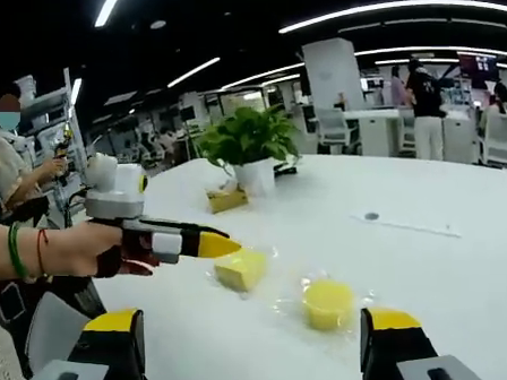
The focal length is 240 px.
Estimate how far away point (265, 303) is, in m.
0.399
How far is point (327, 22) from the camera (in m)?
3.697
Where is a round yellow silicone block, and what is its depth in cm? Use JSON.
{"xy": [326, 299], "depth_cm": 32.6}
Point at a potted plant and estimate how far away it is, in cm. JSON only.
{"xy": [248, 138], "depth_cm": 75.6}
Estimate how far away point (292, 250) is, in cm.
53.1
